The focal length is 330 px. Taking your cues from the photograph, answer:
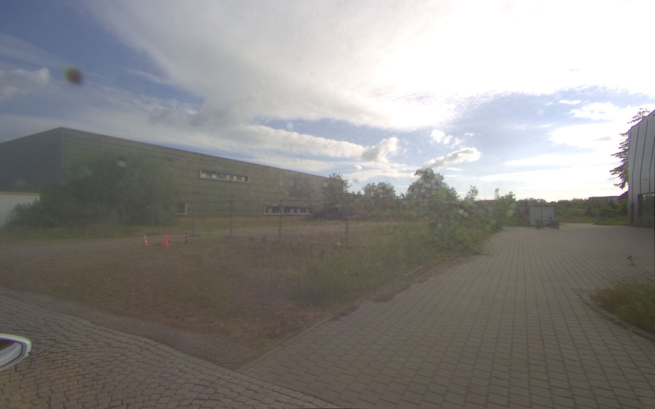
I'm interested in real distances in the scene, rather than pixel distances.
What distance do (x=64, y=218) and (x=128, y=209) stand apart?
4.67 metres

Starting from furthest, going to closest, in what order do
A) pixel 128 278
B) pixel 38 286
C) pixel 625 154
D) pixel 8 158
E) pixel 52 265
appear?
pixel 625 154
pixel 8 158
pixel 52 265
pixel 128 278
pixel 38 286

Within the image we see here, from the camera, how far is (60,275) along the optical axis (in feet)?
26.5

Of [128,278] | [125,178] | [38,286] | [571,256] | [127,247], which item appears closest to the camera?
[38,286]

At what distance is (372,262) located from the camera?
9039 millimetres

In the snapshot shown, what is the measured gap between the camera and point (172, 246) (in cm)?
1385

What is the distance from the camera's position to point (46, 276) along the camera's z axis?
7.92m

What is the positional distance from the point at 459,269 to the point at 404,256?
1.55m

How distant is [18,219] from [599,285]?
99.9 feet

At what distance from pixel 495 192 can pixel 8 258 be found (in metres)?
34.2

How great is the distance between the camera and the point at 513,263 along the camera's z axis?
9.94 m

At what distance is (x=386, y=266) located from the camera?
8.33 m

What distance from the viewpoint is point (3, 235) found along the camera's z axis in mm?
19224

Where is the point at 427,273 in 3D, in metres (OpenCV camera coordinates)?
(2.47, 1.48, 8.27)

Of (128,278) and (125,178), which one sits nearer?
(128,278)

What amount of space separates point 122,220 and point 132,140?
23.7 metres

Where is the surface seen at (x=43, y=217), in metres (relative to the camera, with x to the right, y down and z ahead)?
(-19.64, 0.46, 23.17)

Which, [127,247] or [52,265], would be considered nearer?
[52,265]

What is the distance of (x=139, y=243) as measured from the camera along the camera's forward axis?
15256mm

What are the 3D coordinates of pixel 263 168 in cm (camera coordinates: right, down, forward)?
(-1259, -783, 6518)

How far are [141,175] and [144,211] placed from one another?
10.8ft

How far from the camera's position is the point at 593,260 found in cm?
1047

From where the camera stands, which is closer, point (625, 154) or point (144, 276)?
point (144, 276)
